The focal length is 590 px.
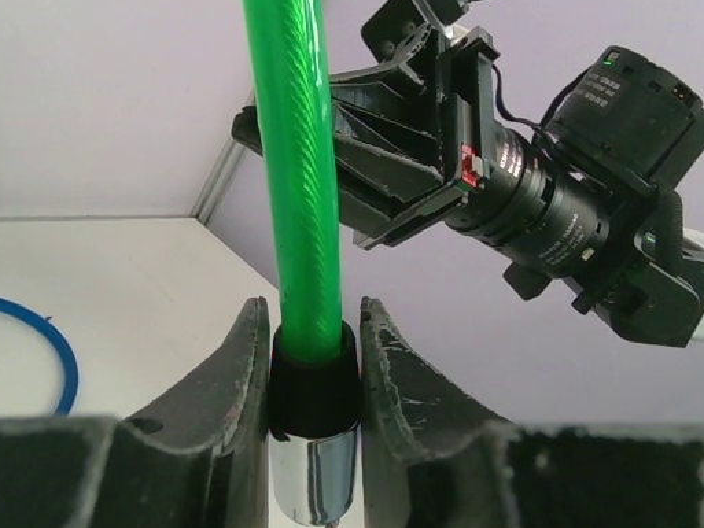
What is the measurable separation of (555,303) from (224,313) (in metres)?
0.45

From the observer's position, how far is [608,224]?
0.32 m

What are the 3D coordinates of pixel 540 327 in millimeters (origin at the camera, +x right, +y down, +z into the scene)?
(259, 87, 831)

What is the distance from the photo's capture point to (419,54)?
27.7 centimetres

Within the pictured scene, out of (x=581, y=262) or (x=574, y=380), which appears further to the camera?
(x=574, y=380)

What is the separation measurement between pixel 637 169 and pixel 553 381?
589 millimetres

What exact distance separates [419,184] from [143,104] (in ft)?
2.22

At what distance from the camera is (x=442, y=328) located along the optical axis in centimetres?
89.1

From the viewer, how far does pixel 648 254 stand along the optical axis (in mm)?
317

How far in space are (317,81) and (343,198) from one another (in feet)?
0.52

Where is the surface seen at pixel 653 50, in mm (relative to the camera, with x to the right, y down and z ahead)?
(376, -268, 738)

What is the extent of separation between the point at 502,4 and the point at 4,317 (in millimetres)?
731

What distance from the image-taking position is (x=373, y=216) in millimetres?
259

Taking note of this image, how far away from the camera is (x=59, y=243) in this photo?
0.73 meters

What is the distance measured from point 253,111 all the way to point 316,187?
130mm

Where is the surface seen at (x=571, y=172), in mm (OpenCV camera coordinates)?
(114, -48, 311)

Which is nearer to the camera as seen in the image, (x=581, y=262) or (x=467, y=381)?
(x=581, y=262)

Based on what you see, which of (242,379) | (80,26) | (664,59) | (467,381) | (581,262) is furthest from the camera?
(467,381)

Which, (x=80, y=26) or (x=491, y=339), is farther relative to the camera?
(x=491, y=339)

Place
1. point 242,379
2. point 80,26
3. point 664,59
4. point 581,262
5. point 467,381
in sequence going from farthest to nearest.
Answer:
point 467,381
point 664,59
point 80,26
point 581,262
point 242,379

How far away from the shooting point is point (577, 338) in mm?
812

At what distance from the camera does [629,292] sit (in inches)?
12.72

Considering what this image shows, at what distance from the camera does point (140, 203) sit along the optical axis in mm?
926
